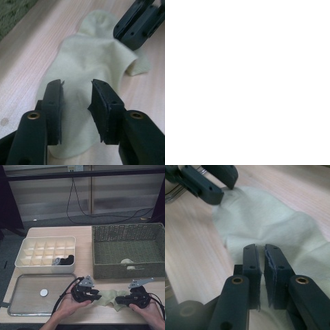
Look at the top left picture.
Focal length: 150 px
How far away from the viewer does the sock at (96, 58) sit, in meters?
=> That's 0.152 meters.
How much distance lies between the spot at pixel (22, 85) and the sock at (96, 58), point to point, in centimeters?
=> 7.5 centimeters
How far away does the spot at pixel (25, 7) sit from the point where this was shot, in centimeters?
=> Close to 16.5 centimeters.
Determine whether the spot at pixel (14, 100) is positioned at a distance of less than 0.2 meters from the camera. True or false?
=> true
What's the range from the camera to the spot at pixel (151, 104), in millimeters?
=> About 155 millimeters from the camera.
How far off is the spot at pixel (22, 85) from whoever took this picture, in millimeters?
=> It's roughly 128 millimeters from the lens.
